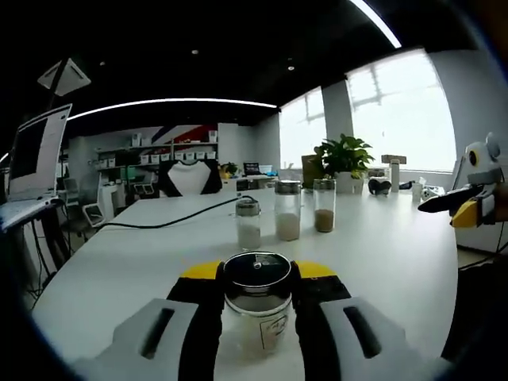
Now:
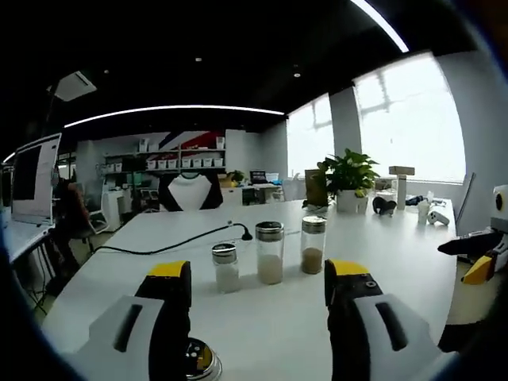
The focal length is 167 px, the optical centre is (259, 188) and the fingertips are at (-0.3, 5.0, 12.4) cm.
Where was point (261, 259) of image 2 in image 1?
[278, 218]
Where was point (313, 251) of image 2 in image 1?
[324, 211]
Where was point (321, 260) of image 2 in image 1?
[332, 221]
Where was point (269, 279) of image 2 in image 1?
[287, 236]
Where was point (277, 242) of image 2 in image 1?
[295, 196]
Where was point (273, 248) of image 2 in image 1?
[290, 206]
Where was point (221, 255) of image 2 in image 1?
[245, 206]
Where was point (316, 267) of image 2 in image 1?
[328, 227]
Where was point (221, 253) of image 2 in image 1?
[246, 204]
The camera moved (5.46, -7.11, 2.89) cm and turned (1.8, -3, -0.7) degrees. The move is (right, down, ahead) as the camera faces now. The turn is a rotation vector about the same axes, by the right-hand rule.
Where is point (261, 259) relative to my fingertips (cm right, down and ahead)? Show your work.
Same point in image 1: (278, 218)
Lens distortion: too large to triangulate
Depth ≈ 29.6 cm
Right of the camera ≈ 0.4 cm
Down from the camera ≈ 13.3 cm
Offset = (right, down, depth) - fingertips = (0.4, 13.3, 29.6) - (-0.3, 5.0, 12.4) = (0.7, 8.3, 17.2) cm
Between the fingers? no
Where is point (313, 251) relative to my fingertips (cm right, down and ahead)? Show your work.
Same point in image 1: (324, 211)
Lens distortion: too large to triangulate
Depth ≈ 31.6 cm
Right of the camera ≈ 11.1 cm
Down from the camera ≈ 12.9 cm
Offset = (right, down, depth) - fingertips = (11.1, 12.9, 31.6) - (-0.3, 5.0, 12.4) = (11.4, 7.9, 19.2) cm
Between the fingers? no
